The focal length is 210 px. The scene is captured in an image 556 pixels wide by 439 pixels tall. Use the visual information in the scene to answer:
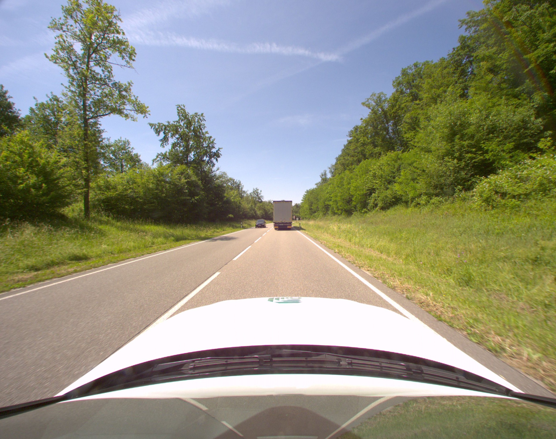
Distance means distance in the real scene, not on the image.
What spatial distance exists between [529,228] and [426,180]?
336 inches

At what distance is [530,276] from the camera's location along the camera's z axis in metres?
4.16

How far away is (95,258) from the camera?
28.9ft

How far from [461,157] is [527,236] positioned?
9.17m

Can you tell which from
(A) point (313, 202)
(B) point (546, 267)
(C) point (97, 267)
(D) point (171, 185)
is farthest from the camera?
(A) point (313, 202)

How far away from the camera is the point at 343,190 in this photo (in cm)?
2741

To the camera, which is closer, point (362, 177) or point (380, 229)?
point (380, 229)

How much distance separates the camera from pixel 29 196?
11270 mm

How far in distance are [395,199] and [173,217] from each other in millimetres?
26771

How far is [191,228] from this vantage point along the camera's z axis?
73.1ft

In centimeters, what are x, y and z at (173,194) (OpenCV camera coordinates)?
(-1278, -283, 2462)

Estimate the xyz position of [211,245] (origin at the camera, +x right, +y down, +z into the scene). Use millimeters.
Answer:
(-4175, 1597, 12276)

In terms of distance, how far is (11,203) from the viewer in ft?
35.2

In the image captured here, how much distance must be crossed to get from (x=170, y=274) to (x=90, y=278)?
1.99 meters

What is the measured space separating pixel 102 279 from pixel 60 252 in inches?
175

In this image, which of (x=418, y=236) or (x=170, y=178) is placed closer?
(x=418, y=236)

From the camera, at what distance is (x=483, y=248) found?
6693 mm

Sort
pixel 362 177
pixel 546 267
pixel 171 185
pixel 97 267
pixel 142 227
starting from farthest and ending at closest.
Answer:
pixel 171 185 → pixel 362 177 → pixel 142 227 → pixel 97 267 → pixel 546 267

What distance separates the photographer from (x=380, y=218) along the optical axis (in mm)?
17870

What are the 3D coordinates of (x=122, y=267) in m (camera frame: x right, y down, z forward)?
(-5.22, 1.60, 6.82)

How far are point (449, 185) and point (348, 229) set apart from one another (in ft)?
23.2

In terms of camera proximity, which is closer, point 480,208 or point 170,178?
point 480,208

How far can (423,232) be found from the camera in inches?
418
